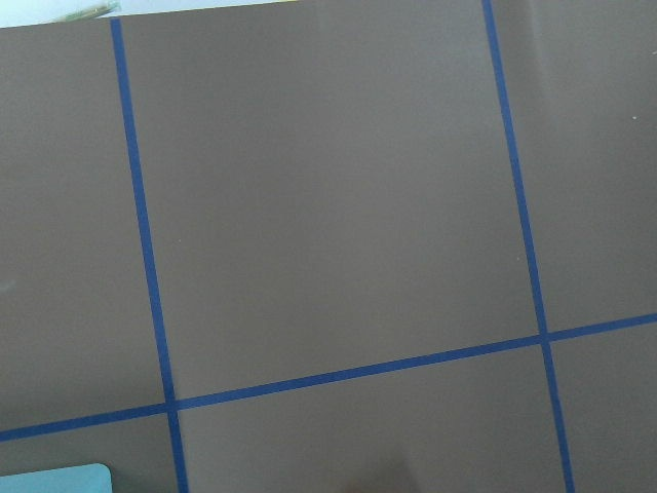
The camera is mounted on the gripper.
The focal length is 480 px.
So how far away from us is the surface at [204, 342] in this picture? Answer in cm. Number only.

48.4

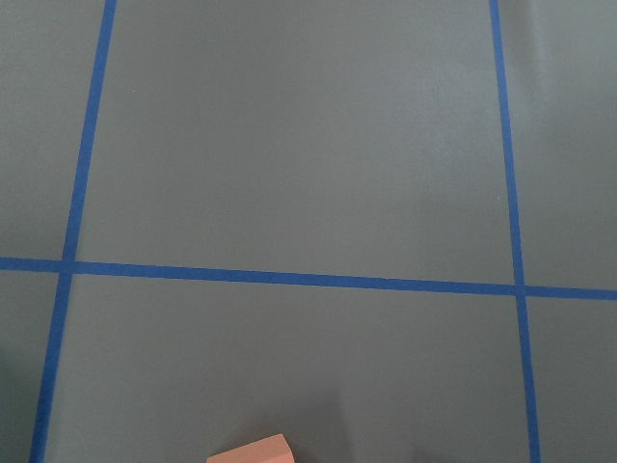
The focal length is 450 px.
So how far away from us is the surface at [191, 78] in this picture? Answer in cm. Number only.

41.9

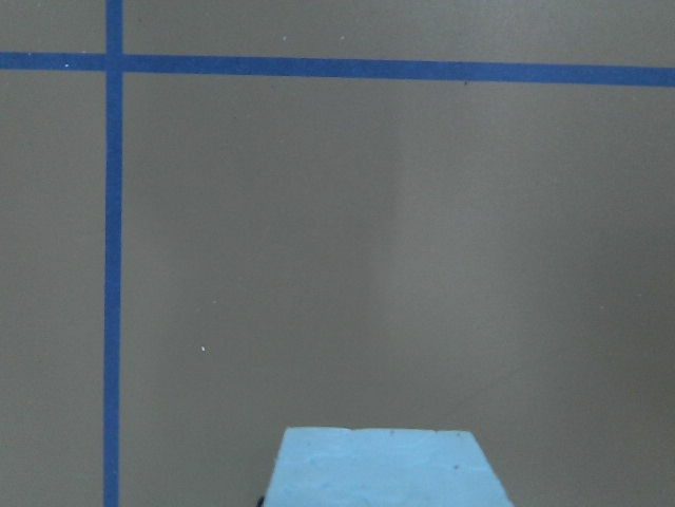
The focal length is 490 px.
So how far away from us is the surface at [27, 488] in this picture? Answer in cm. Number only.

30.8

